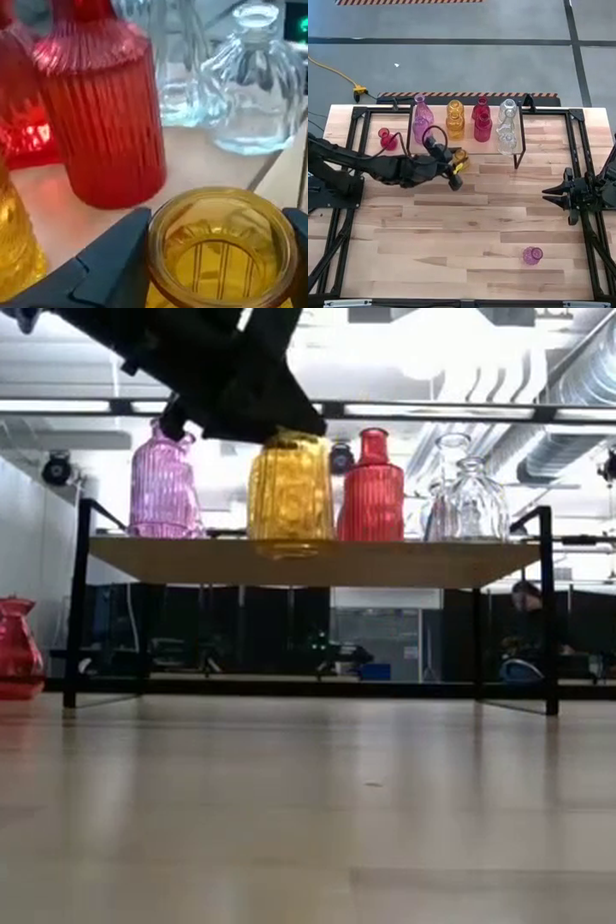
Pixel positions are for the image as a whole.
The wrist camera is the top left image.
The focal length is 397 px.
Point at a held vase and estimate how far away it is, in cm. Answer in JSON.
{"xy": [219, 278], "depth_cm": 9.7}
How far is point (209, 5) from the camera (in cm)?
353.9
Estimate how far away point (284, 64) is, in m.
0.238
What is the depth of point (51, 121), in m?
0.203
